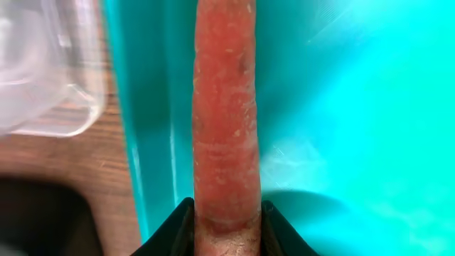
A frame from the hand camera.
In standard image coordinates, is the x value of the smooth teal tray at 356,60 less than half the image width?
Options: yes | no
Answer: no
A hand reaching in from which edge of the photo is less likely to knock the smooth teal tray at 356,60, left or right?
Options: left | right
Answer: left
